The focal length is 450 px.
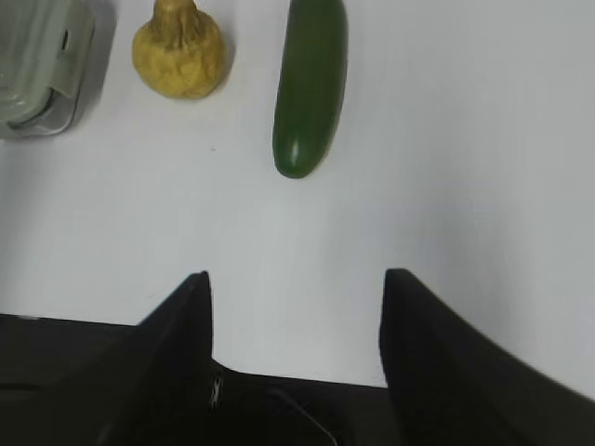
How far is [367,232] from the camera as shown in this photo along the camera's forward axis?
13.28 inches

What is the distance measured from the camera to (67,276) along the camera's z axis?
0.362 metres

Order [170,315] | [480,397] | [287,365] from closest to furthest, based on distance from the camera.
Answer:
[480,397]
[170,315]
[287,365]

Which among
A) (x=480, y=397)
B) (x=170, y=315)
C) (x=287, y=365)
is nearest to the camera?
(x=480, y=397)

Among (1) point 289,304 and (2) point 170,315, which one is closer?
(2) point 170,315

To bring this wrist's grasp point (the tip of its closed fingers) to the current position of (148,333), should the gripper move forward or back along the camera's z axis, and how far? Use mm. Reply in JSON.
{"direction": "back", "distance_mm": 34}

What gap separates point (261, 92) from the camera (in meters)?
0.385

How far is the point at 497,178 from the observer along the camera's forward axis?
335 millimetres

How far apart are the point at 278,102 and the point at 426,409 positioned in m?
0.290

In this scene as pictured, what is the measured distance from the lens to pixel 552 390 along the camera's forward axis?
69 millimetres

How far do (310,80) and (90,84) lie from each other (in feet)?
0.682

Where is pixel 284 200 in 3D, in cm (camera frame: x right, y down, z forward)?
(-1.1, -0.5, 35.4)

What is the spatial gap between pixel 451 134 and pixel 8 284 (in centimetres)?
36.8

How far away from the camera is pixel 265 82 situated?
387 mm

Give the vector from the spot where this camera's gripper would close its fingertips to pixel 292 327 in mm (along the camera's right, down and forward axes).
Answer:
(-4, 61, 205)

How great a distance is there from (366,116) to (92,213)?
0.236 metres

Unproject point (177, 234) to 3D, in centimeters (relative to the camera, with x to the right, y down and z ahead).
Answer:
(-9.6, 2.2, 35.8)

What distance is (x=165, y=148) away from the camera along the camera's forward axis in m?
0.382

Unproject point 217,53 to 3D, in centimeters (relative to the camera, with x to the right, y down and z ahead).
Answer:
(-6.5, -12.0, 36.1)

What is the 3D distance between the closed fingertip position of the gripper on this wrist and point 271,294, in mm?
218

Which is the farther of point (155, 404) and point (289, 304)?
point (289, 304)

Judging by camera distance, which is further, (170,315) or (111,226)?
(111,226)

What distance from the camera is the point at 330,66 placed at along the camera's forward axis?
0.351m

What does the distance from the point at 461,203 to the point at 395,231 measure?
52 mm

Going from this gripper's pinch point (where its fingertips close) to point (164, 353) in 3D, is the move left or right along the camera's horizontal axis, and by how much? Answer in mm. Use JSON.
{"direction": "left", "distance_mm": 23}

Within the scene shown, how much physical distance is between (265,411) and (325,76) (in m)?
0.245

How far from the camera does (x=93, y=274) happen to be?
0.359 m
